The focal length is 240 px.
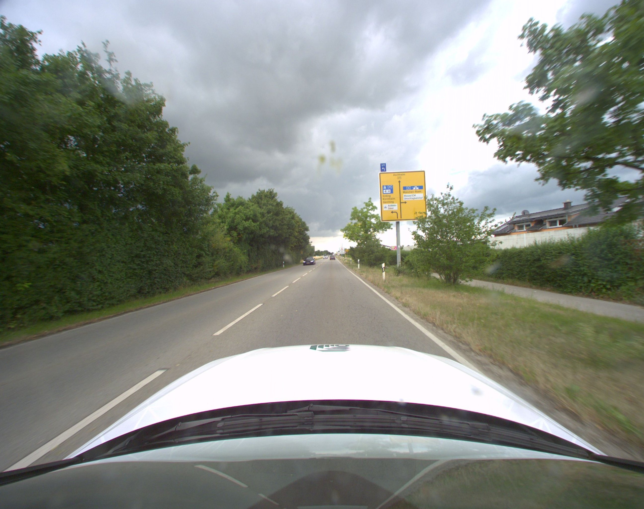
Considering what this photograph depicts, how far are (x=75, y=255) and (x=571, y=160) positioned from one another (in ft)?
38.9

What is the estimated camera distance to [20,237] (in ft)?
20.4

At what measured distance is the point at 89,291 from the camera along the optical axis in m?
7.66

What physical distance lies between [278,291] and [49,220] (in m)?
7.10

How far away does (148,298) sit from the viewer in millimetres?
10308

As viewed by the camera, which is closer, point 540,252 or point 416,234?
point 416,234

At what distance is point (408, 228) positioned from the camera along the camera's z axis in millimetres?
11152

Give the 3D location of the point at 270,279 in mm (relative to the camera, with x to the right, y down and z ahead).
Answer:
(-3973, 1849, 17157)

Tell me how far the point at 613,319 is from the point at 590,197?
2.56m

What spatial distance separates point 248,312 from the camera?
663 cm

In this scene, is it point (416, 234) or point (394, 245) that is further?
point (394, 245)

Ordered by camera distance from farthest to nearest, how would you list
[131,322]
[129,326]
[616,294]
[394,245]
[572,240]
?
[394,245]
[572,240]
[616,294]
[131,322]
[129,326]

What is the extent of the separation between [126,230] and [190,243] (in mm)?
4311

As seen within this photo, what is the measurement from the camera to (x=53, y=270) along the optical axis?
6692 mm

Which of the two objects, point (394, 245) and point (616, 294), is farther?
point (394, 245)

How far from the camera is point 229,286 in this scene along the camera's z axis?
14.3 meters

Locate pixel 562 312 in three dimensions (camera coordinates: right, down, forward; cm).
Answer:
(525, 130, 535)

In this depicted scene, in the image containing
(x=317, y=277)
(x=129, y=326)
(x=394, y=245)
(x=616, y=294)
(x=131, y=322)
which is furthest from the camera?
(x=394, y=245)

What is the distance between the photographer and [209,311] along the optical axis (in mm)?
7320

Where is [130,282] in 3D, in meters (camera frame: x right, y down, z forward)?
(-7.66, 1.12, 9.39)

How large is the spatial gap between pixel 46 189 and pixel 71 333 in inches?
203

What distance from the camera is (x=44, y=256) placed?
672 centimetres

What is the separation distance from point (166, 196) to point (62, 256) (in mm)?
3805
